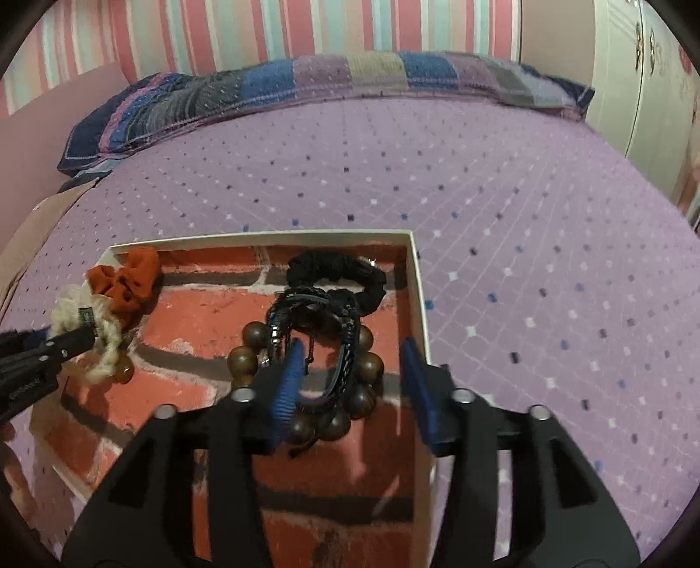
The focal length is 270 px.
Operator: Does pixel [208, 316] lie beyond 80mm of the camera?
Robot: Yes.
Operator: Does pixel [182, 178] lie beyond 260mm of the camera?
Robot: Yes.
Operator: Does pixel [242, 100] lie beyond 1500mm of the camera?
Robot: No.
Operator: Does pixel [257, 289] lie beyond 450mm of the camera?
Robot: No.
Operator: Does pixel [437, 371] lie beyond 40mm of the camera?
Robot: Yes.
